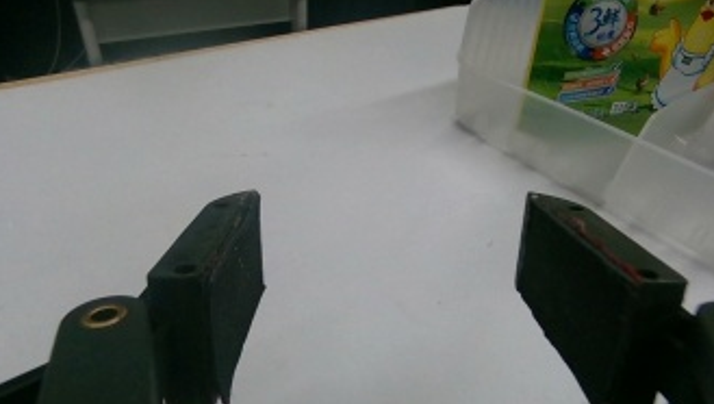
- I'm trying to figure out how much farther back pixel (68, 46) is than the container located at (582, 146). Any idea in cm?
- Roughly 122.4 cm
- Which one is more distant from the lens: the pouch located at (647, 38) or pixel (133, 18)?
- Pixel (133, 18)
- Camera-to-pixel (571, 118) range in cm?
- Roughly 27.8 cm
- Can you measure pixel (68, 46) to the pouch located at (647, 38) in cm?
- Roughly 170.5 cm
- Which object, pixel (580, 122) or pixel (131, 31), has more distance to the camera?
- Pixel (131, 31)
